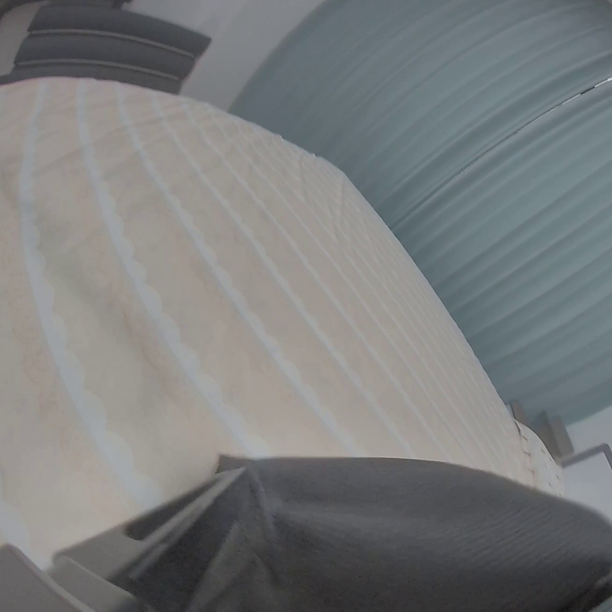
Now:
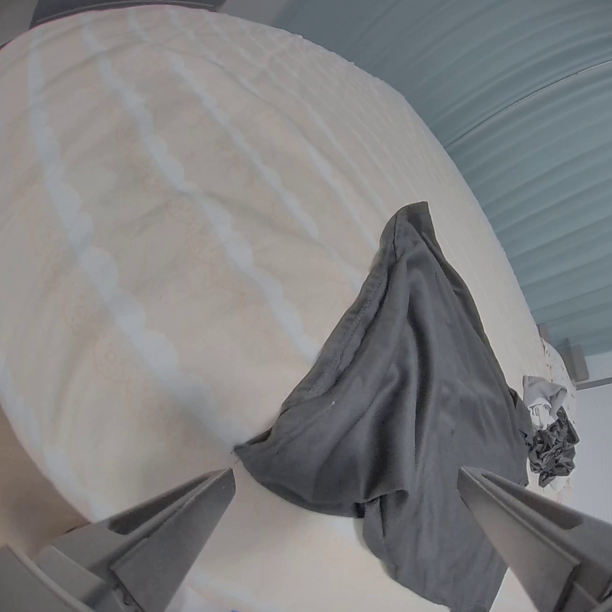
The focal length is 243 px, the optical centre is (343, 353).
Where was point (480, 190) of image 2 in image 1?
[437, 265]
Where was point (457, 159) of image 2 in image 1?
[411, 235]
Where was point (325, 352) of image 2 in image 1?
out of view
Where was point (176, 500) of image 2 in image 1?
on the gripper
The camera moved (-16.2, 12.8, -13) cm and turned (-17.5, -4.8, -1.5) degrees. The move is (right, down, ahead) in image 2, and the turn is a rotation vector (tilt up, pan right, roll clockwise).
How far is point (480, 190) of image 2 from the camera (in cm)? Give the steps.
Same point in image 1: (437, 265)
Lens distortion: too large to triangulate
Depth ≈ 114.3 cm
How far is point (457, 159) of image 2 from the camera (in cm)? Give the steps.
Same point in image 1: (411, 235)
Lens distortion: too large to triangulate
Depth ≈ 109.3 cm
